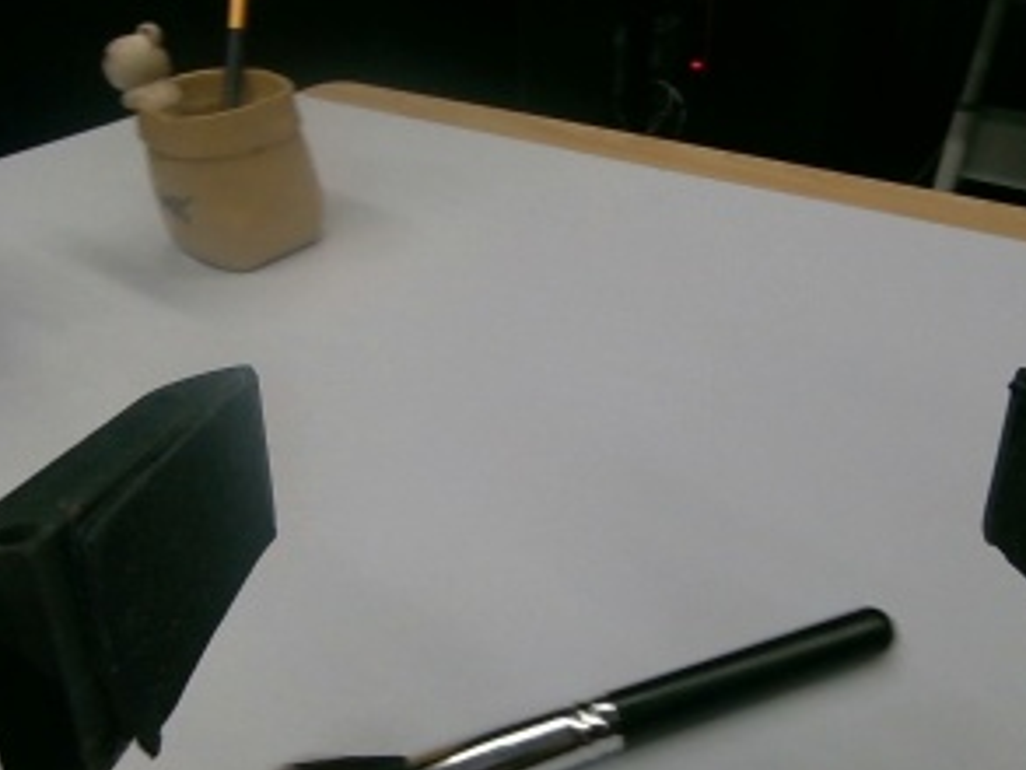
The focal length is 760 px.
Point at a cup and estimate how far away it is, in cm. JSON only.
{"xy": [236, 190], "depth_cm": 34.2}
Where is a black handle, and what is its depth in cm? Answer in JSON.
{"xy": [667, 705], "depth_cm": 16.7}
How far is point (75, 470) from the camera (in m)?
0.065
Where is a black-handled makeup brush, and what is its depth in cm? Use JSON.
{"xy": [558, 740], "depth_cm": 16.2}
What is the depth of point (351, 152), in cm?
49.8
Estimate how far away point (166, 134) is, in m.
0.330
